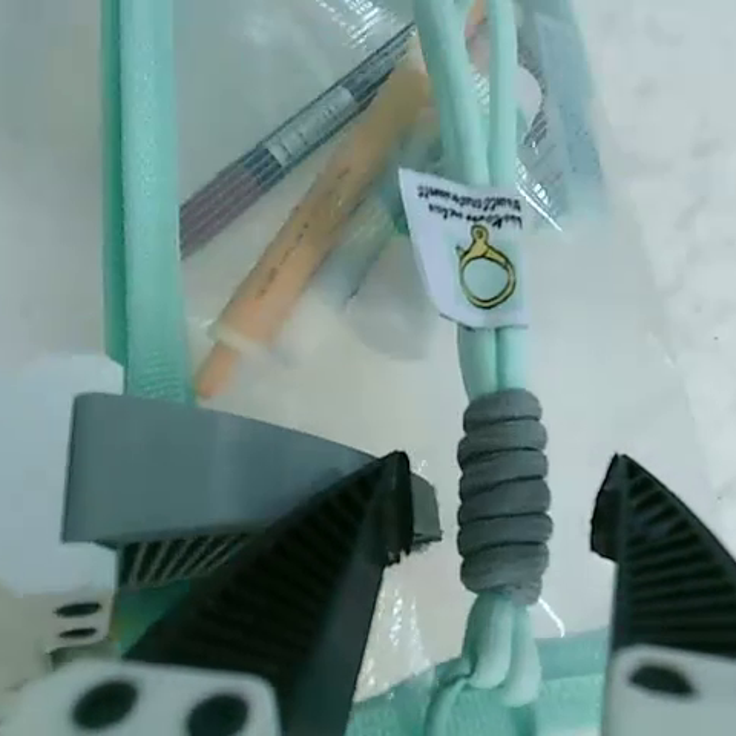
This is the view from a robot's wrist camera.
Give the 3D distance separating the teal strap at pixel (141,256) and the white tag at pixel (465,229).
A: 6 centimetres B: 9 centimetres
A: 6 centimetres
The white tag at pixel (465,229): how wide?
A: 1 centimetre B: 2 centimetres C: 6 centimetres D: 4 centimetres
B: 2 centimetres
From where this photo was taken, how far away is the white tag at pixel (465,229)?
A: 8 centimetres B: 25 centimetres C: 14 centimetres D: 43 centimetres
C: 14 centimetres
